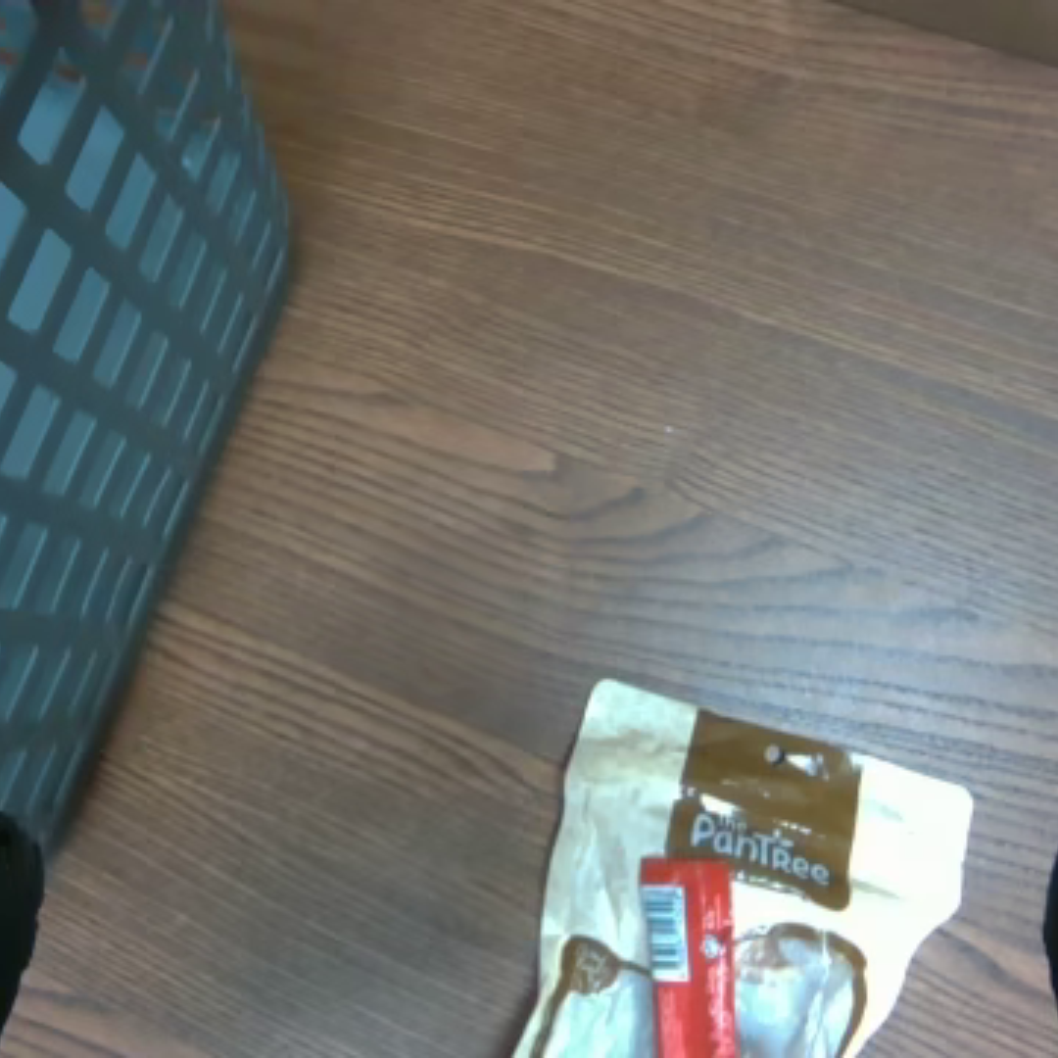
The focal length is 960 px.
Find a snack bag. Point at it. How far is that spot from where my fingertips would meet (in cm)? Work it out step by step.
Where the fingertips would meet: at (518, 869), depth ≈ 9.5 cm
Snack bag: at (753, 865), depth ≈ 35.6 cm
Ahead = object depth - fingertip depth = 35.6 - 9.5 = 26.1 cm
Right of the fingertips ≈ 8.5 cm
Down from the fingertips ≈ 9.1 cm
Straight-line distance = √(ahead² + right² + down²) = √(26.1² + 8.5² + 9.1²) = 28.9 cm
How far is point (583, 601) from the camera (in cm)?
40.6
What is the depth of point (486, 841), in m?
0.39
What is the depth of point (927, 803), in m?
0.38
